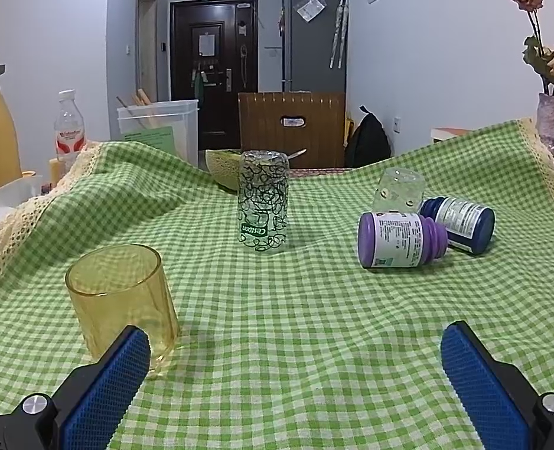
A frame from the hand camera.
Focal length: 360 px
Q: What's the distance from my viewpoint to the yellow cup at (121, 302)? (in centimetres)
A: 21.9
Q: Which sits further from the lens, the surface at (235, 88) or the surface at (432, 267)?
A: surface at (235, 88)
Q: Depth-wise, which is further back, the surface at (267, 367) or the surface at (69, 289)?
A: surface at (267, 367)
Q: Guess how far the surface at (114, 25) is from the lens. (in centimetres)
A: 247.5
